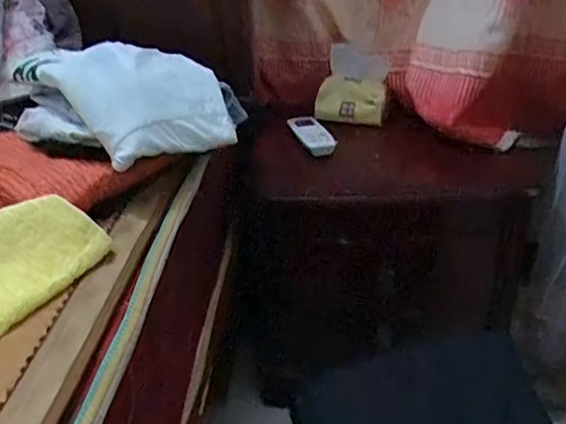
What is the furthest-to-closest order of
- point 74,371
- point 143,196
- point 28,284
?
1. point 143,196
2. point 28,284
3. point 74,371

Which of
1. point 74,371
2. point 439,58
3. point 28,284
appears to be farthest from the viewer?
point 439,58

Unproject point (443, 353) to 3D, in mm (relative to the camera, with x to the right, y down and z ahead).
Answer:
(300, 264, 1122)

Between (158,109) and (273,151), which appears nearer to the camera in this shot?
(158,109)

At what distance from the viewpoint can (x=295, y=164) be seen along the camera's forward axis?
1.026 metres

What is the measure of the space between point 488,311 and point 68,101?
2.538 ft

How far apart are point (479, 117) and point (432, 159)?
19.3 centimetres

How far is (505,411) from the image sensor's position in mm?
740

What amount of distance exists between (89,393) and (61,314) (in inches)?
4.50

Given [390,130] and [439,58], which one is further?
[390,130]

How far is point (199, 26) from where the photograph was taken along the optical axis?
1216 mm

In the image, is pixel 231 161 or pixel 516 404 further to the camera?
pixel 231 161

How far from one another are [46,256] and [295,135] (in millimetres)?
560

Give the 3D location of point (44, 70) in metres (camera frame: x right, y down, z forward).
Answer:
(-0.307, -0.182, 0.757)

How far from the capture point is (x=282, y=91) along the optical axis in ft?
4.062

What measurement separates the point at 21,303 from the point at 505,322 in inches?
32.41

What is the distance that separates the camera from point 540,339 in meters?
1.068

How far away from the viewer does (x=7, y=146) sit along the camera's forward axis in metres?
0.743

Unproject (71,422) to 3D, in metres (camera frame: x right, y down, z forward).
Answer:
(-0.163, 0.163, 0.460)

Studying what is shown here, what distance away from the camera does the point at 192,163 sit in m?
0.760

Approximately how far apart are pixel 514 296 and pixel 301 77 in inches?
22.82

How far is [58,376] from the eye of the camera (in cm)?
49.7

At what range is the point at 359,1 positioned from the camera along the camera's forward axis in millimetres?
1136
